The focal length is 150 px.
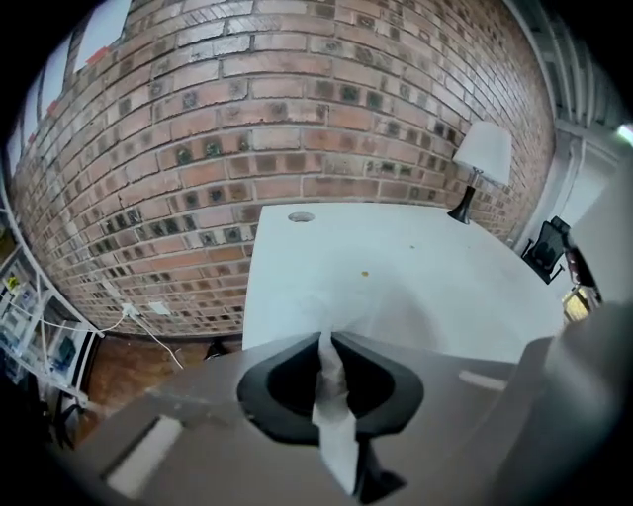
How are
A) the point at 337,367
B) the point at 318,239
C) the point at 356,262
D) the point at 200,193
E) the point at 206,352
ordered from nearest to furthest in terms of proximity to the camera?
1. the point at 337,367
2. the point at 356,262
3. the point at 318,239
4. the point at 200,193
5. the point at 206,352

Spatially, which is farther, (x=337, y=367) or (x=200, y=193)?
(x=200, y=193)

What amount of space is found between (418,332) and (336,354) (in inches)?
4.03

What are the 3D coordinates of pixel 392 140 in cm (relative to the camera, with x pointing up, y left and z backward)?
(33.5, -20.3, -33.4)

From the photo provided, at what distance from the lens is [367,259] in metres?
0.22

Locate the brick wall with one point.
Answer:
[247, 119]

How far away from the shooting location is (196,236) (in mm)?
369

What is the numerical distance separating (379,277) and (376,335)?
85 mm

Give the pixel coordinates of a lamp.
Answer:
[482,158]

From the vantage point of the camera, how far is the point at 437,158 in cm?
38.6

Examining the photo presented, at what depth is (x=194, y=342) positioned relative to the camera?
0.70 m

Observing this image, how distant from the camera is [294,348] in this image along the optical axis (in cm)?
8.5

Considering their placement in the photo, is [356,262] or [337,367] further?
[356,262]

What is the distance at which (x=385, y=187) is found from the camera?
0.43 metres

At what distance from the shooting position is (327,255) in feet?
0.75

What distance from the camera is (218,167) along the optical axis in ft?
0.93

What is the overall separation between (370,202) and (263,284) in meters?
0.41

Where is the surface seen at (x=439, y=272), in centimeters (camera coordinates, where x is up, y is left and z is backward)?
(-2.2, -19.7, -20.9)

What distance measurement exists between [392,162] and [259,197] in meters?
0.40
